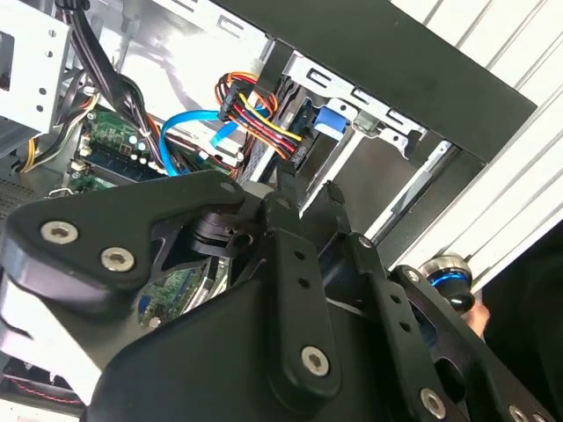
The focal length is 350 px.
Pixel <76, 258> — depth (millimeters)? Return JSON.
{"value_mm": 62}
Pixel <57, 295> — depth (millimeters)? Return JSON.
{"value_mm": 62}
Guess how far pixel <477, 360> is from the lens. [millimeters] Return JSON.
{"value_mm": 90}
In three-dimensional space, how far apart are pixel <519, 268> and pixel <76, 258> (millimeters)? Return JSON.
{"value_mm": 636}
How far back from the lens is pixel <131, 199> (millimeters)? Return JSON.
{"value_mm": 84}
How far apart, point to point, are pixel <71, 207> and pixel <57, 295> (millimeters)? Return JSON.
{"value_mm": 19}
